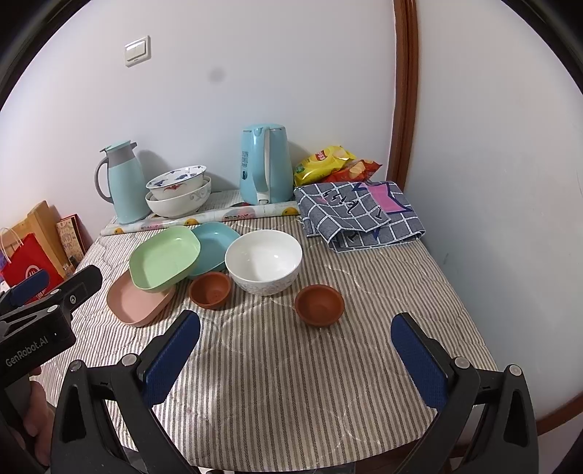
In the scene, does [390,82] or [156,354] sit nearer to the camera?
[156,354]

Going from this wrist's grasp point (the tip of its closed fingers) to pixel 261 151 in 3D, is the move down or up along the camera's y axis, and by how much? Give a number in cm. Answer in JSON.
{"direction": "up", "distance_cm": 24.1}

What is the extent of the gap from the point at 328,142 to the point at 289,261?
1.469 feet

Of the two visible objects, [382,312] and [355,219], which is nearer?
[382,312]

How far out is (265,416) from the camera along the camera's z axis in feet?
0.70

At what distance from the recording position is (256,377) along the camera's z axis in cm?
25.2

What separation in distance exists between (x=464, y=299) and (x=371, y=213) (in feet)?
1.09

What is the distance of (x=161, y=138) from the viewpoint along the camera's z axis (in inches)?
21.08

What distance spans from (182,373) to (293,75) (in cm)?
72.0

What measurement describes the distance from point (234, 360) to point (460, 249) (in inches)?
21.70

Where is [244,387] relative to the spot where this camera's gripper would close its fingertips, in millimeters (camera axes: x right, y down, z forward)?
(-67, 139, 112)

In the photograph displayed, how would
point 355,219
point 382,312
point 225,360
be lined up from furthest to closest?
1. point 355,219
2. point 382,312
3. point 225,360

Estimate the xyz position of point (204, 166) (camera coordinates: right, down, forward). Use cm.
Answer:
(-28.2, -25.3, 61.9)

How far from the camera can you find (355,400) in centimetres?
22.5

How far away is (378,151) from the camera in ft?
2.18

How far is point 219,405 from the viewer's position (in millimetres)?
217

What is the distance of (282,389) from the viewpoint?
0.789 feet

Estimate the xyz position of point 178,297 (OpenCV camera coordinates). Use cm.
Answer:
(-20.6, 8.6, 34.9)

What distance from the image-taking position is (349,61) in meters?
0.47

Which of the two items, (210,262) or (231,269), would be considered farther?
(210,262)

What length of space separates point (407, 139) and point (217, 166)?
0.60m

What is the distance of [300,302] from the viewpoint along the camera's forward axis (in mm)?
320

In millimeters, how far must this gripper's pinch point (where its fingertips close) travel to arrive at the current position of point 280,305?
222

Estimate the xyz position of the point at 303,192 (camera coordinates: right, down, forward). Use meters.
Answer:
(0.017, -0.124, 0.489)

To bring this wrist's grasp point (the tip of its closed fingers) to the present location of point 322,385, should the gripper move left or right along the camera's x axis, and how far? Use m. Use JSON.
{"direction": "right", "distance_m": 0.032}

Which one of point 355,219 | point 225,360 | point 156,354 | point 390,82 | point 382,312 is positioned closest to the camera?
point 156,354

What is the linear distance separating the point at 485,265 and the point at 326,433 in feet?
1.51
